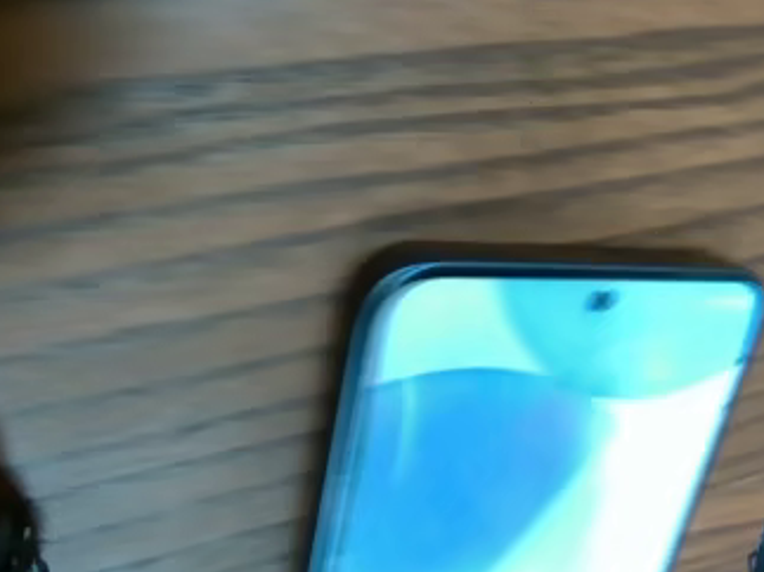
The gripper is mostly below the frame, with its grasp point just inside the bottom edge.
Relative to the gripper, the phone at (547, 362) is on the right.
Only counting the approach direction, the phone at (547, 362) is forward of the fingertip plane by 2.7 cm.
